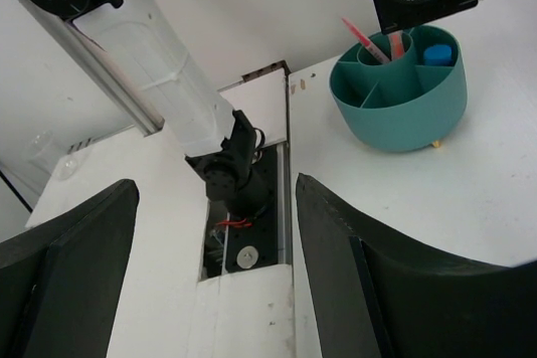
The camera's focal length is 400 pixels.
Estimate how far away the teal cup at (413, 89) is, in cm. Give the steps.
Real span ~ 13.7 cm
Edge pixels: (340, 111), (464, 74)
Apparent span = sqrt((464 - 340)**2 + (111 - 74)**2) = 129 px
Distance from the camera = focal length * real span / apparent span = 400 * 13.7 / 129 = 42.5 cm
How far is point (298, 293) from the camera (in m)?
0.437
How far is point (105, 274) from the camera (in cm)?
11.1
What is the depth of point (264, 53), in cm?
75.5
